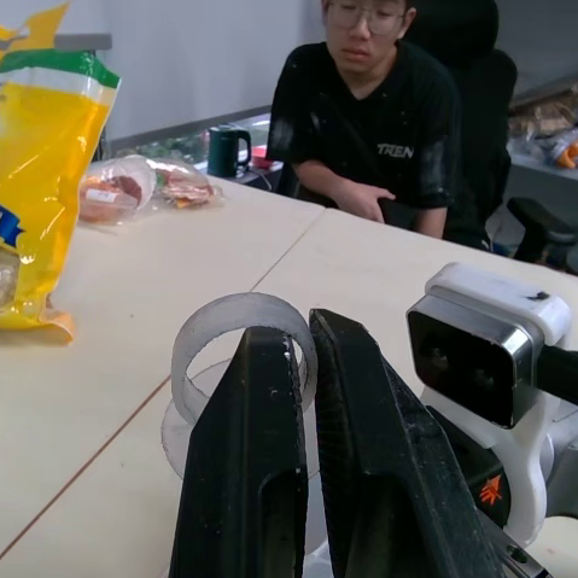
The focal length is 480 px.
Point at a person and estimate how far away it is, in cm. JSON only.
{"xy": [385, 109], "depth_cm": 100.2}
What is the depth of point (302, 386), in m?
0.090
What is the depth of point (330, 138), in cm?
107.2
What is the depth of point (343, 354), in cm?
7.9
